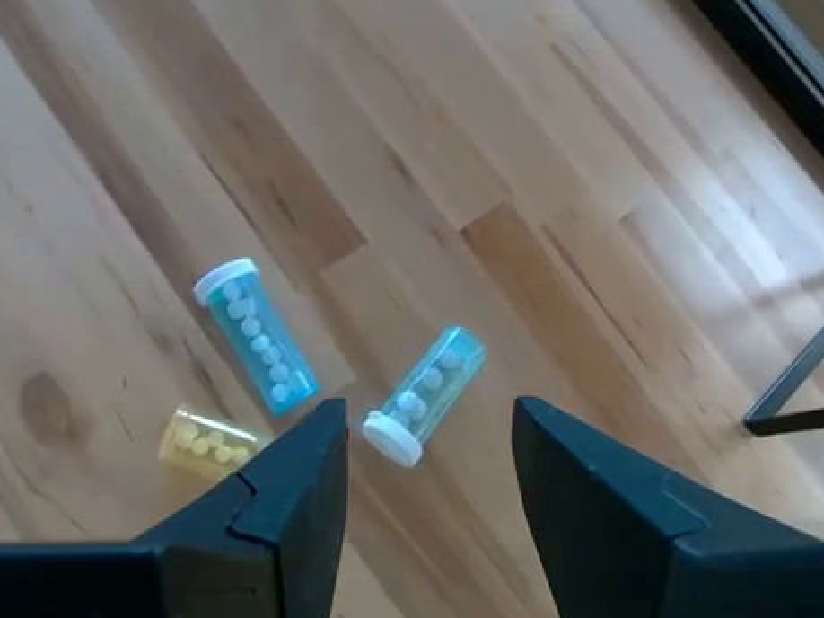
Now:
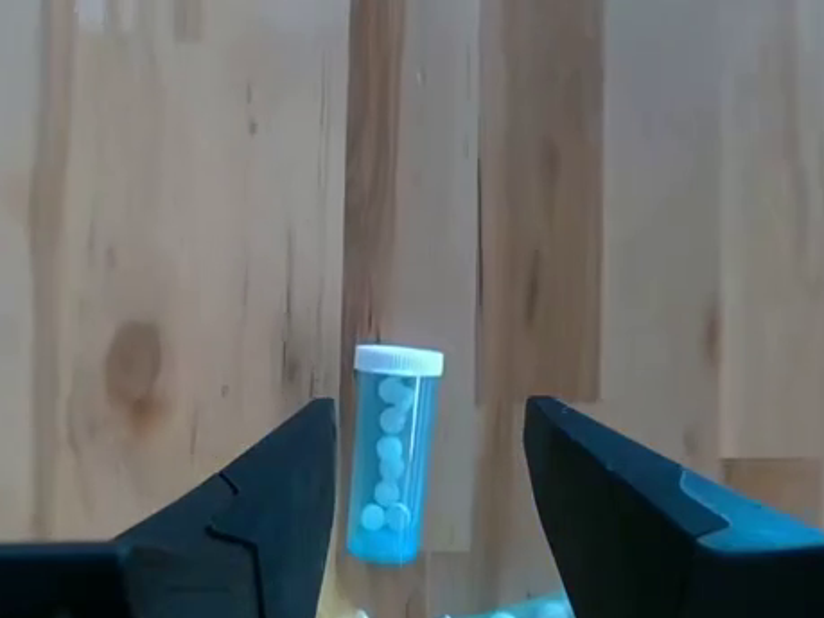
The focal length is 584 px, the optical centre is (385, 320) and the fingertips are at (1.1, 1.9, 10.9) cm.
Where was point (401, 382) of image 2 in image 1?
[239, 299]
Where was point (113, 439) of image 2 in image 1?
[70, 470]
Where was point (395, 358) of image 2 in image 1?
[222, 278]
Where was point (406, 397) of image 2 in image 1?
[248, 305]
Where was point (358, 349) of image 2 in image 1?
[194, 292]
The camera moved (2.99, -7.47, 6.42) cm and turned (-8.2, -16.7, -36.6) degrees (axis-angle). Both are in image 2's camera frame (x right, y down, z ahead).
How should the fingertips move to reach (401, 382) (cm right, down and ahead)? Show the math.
Same point in image 1: (239, 299)
Lens distortion: small
With the camera's turn undone = (239, 299) rotated by (8.2, 16.7, 36.6) degrees = (467, 190)
Parallax in y = 190 - 382 = -192 px
Pixels from centre = 190 - 320 = -130 px
Depth = (focal length * move down - pixels from centre * move ahead) / parallax = (584 * (-7.47) - (-130) * 6.42) / (-192) = (-4362.48 - (-834.6)) / (-192) = -3527.88 / (-192) = 18.4 cm
Right of the camera = (x - centre x) * depth / focal length = (401 - 385) * 18.4 / 584 = 0.5 cm
Down from the camera = (y - centre y) * depth / focal length = (382 - 320) * 18.4 / 584 = 2.0 cm
Offset = (right, down, depth) - fingertips = (0.5, 2.0, 18.4) - (1.1, 1.9, 10.9) = (-0.6, 0.1, 7.5) cm
If I closed now, would that point be between the fingertips? no
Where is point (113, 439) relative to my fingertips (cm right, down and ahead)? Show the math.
Same point in image 1: (70, 470)
Lens distortion: small
With the camera's turn undone = (70, 470) rotated by (8.2, 16.7, 36.6) degrees = (257, 235)
Parallax in y = 235 - 439 = -204 px
Pixels from centre = 235 - 320 = -85 px
Depth = (focal length * move down - pixels from centre * move ahead) / parallax = (584 * (-7.47) - (-85) * 6.42) / (-204) = (-4362.48 - (-545.7)) / (-204) = -3816.78 / (-204) = 18.7 cm
Right of the camera = (x - centre x) * depth / focal length = (113 - 385) * 18.7 / 584 = -8.7 cm
Down from the camera = (y - centre y) * depth / focal length = (439 - 320) * 18.7 / 584 = 3.8 cm
Offset = (right, down, depth) - fingertips = (-8.7, 3.8, 18.7) - (1.1, 1.9, 10.9) = (-9.8, 1.9, 7.8) cm
If I closed now, would that point be between the fingertips? no
